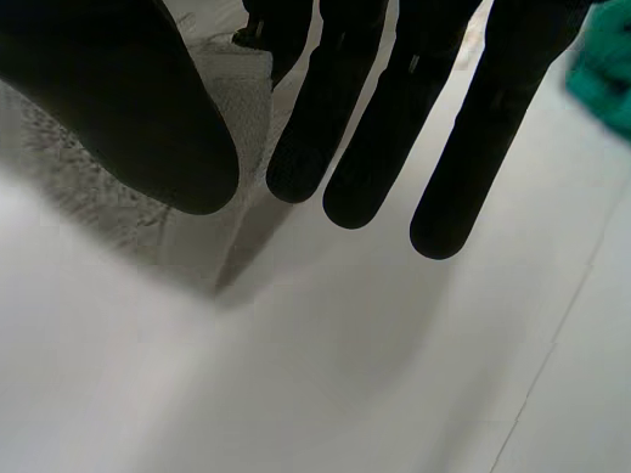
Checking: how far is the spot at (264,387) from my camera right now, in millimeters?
roughly 179 millimetres
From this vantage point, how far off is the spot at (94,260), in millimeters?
roughly 176 millimetres
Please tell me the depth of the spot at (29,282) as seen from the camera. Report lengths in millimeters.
roughly 170 millimetres
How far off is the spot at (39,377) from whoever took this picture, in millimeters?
roughly 161 millimetres
